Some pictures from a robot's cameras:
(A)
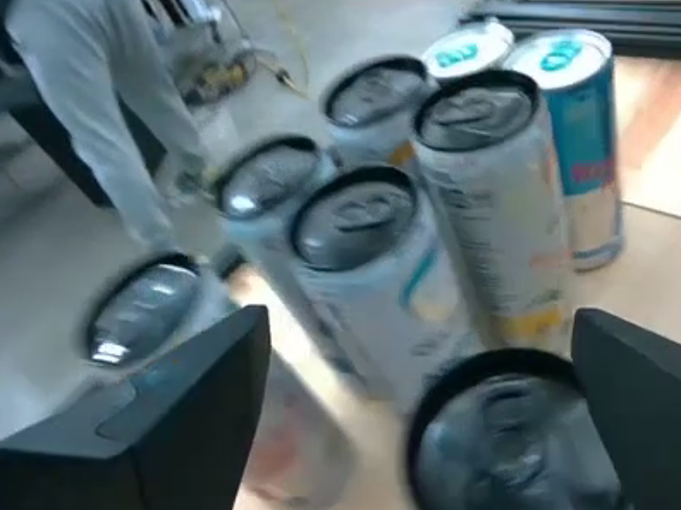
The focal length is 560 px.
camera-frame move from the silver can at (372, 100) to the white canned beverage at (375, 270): 0.001m right, 0.076m down and 0.073m back
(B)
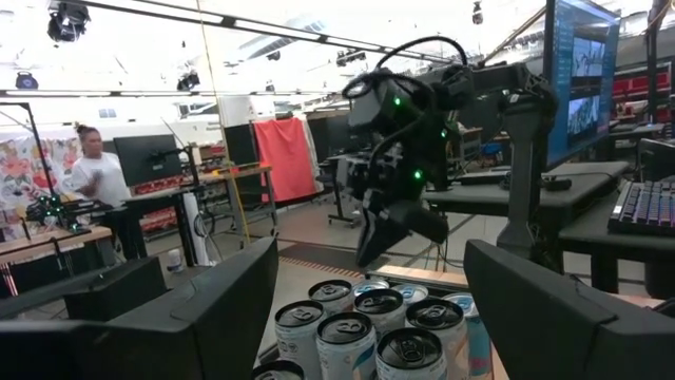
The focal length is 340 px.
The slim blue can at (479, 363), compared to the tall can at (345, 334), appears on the right side in the image.
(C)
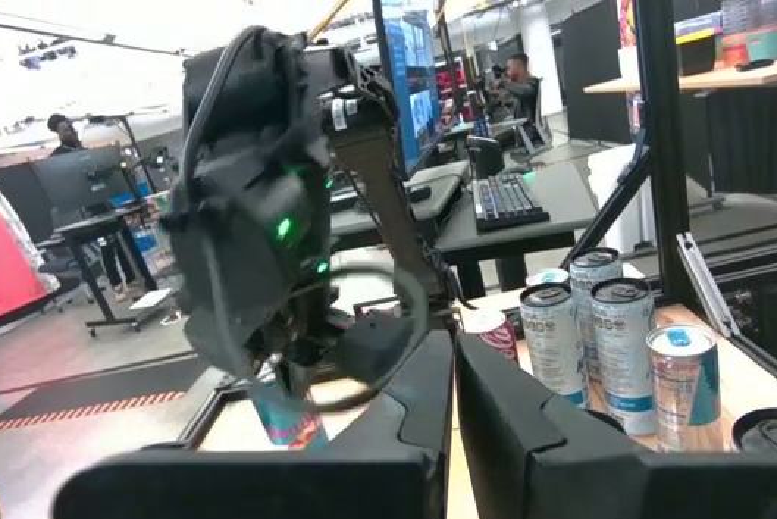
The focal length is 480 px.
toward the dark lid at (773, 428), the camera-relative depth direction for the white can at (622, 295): closer
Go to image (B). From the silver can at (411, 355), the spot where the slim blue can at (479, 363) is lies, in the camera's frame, 0.088m right, 0.049m down and 0.083m forward.
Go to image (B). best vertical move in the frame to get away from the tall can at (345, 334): up
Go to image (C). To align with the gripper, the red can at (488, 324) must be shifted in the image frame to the left.
